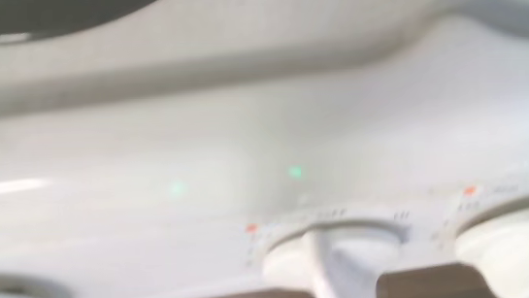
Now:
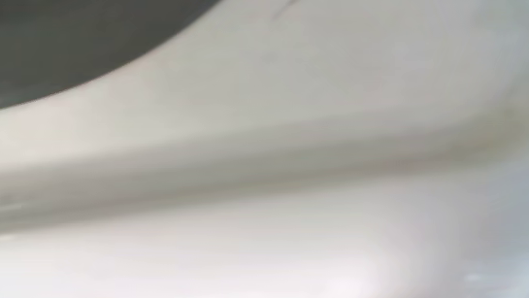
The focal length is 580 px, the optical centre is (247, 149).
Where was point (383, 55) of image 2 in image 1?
[320, 2]
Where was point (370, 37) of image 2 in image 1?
out of view
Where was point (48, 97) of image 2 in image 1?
[93, 29]
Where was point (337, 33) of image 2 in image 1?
out of view
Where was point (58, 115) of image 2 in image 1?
[100, 40]
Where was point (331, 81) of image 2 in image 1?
[284, 19]
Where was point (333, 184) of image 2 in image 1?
[280, 81]
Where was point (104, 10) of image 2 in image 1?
out of view
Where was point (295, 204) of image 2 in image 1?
[254, 93]
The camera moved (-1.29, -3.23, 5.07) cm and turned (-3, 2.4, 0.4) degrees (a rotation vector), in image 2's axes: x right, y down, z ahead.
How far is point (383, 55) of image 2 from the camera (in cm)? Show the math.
Same point in image 1: (320, 2)
Lens distortion: small
Corrected for the turn = (320, 2) rotated by (3, -2.4, -0.4) degrees = (295, -30)
Parallax in x = 295 - 383 = -88 px
Pixels from centre = 295 - 247 = 48 px
Depth = (focal length × move right - pixels from centre × move ahead) / parallax = (580 × (-1.29) - 48 × 5.07) / (-88) = (-748.2 - 243.36) / (-88) = -991.56 / (-88) = 11.3 cm
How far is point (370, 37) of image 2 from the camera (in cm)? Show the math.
Same point in image 1: out of view, so can't triangulate
Estimated depth ≈ 11.3 cm
